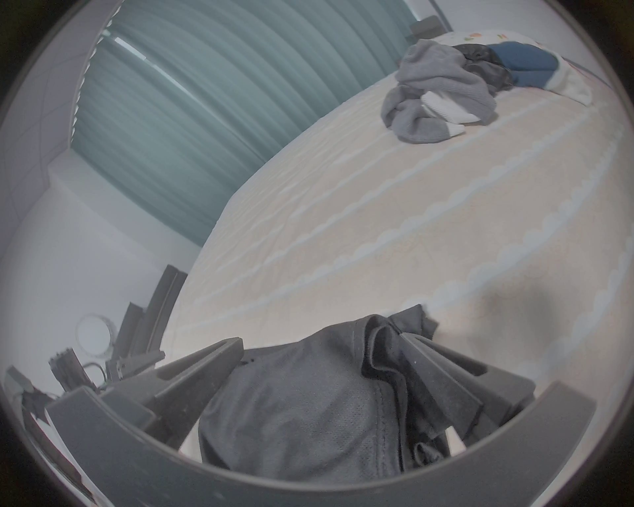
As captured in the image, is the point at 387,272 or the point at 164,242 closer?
the point at 387,272

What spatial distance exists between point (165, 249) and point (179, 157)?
1.215 m

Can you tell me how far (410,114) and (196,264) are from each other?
3.353ft

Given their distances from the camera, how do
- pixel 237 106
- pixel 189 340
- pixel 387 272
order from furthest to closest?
pixel 237 106, pixel 189 340, pixel 387 272

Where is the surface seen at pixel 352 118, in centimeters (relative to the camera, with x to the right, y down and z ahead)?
(11.6, -44.1, 46.4)

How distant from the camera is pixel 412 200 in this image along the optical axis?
0.548ft

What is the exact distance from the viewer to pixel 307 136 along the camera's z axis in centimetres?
71.7

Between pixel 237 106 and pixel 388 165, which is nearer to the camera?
pixel 388 165

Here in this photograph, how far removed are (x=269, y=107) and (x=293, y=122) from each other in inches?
8.54

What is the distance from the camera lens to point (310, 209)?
0.969ft

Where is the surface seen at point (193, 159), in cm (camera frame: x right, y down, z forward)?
(-115.4, -89.2, 126.8)

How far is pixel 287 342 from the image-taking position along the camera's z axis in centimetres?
17.6

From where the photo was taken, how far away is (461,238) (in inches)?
4.59

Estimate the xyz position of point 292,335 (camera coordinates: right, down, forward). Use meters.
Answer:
(-0.026, 0.089, 0.177)

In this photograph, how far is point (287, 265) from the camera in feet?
0.823

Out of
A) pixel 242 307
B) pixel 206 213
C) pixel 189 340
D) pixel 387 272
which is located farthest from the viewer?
pixel 206 213

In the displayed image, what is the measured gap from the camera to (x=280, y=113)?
1.058 m

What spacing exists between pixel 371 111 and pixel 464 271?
20.95 inches

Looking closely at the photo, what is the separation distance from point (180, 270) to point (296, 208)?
2.363m

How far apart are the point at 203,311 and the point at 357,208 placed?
17.46 inches

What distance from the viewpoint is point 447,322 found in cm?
9.7

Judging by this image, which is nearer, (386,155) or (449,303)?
(449,303)

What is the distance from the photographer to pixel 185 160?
4.121 ft
